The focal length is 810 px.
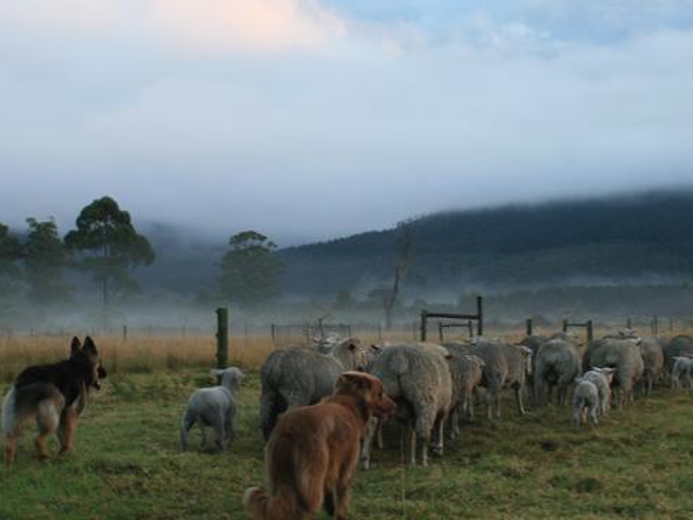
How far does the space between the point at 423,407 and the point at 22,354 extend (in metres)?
15.7

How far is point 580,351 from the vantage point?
1704 cm

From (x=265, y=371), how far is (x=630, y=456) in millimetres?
4662

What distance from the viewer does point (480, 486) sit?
834 centimetres

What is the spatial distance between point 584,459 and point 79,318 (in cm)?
5607

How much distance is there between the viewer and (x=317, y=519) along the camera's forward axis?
22.5ft

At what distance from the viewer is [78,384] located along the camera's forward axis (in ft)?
31.6

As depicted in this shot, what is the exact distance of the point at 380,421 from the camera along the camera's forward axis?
12.4m

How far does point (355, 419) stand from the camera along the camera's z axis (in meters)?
6.77

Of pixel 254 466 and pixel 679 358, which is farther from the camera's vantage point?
pixel 679 358

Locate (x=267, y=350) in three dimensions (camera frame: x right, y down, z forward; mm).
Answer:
(-2540, 2880, 25548)

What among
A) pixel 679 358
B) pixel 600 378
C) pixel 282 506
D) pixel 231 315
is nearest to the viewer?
pixel 282 506

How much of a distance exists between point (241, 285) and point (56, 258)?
17366 millimetres

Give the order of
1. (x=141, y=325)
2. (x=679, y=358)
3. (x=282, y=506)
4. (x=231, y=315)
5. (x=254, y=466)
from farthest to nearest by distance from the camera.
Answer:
(x=231, y=315), (x=141, y=325), (x=679, y=358), (x=254, y=466), (x=282, y=506)

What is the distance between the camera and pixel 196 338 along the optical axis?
33.1 m

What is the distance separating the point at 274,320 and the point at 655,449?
60.3 metres

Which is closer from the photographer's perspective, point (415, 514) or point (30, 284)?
point (415, 514)

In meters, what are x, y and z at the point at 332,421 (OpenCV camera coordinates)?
(-0.11, 1.25, 6.23)

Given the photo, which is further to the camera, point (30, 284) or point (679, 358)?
point (30, 284)

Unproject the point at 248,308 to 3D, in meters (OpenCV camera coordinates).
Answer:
(-9.06, 4.53, 73.98)

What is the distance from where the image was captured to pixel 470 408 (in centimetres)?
1428

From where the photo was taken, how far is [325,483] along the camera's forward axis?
6302 millimetres

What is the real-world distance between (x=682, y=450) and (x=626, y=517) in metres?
4.00
